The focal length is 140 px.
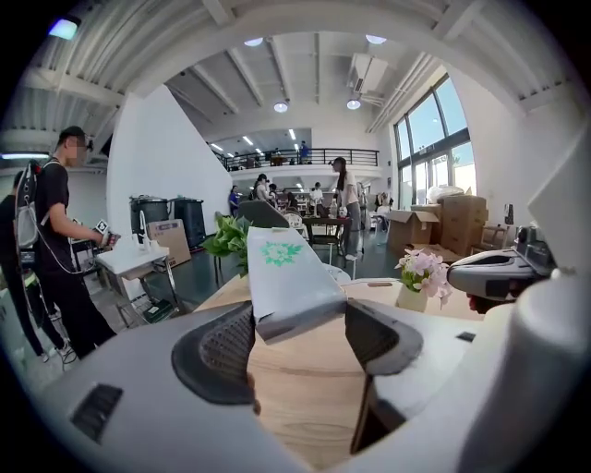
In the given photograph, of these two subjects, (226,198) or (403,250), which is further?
(226,198)

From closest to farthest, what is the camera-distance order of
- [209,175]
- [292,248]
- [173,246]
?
[292,248]
[173,246]
[209,175]

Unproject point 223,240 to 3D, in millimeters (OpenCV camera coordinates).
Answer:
(-226, 22, 398)

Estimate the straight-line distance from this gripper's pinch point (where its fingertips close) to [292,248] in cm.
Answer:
5.1

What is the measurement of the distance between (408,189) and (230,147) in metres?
8.143

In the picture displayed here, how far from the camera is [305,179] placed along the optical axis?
20.644 feet

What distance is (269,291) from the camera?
0.104m

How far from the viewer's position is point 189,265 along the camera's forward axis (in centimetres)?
177.1

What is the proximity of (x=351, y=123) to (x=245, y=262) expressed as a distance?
24.492 ft

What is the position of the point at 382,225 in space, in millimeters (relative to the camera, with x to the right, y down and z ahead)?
(3096, -283, 4643)

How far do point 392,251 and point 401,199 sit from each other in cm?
359.9

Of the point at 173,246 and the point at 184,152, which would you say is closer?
the point at 173,246

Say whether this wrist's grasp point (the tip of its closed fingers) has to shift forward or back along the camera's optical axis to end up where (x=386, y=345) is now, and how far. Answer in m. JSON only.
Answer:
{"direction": "back", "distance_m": 0.048}

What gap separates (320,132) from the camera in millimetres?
5492

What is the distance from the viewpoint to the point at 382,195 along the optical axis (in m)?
5.038

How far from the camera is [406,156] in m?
4.029

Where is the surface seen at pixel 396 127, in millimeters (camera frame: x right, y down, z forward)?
(4037, -4371, 4162)

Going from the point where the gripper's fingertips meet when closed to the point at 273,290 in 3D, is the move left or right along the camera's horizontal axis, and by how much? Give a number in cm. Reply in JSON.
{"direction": "left", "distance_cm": 2.7}

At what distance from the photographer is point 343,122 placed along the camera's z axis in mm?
5209

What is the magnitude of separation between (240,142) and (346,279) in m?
7.600

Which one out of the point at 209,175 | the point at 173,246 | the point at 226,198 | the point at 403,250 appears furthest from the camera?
the point at 226,198

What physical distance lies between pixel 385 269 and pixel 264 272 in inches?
82.79

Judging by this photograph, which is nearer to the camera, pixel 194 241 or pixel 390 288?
pixel 390 288

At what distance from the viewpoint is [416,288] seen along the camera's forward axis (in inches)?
12.82

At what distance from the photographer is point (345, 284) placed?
583mm

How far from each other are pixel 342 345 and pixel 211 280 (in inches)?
63.73

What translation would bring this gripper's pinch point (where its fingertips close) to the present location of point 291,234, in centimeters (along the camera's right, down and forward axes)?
(-1.5, -5.3, 4.9)
